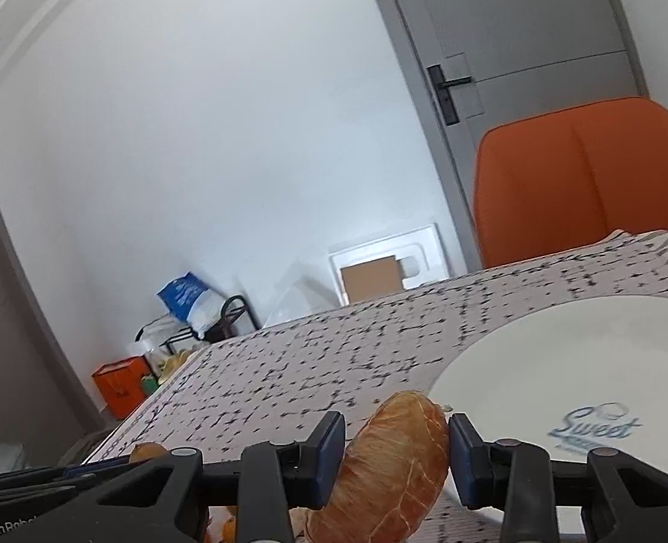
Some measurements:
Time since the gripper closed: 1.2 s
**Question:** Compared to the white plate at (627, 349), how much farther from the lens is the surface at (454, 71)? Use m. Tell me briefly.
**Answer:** About 1.26 m further away.

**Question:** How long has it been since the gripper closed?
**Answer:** It has been 1.2 s since the gripper closed.

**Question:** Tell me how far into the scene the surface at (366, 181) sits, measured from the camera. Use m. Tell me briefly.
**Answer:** Somewhere near 1.78 m.

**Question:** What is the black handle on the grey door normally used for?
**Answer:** It is used to open and close the door.

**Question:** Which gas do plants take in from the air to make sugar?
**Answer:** Carbon dioxide

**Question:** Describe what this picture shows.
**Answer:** A black gripper holds a peeled citrus segment over a patterned tablecloth, with a white plate, an orange chair and a grey door beyond.

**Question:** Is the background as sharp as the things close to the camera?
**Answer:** No, the background looks somewhat soft and hazy.

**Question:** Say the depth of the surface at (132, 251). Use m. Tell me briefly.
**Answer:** Close to 2.24 m.

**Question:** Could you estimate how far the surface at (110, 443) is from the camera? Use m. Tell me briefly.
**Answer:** The depth is 0.48 m.

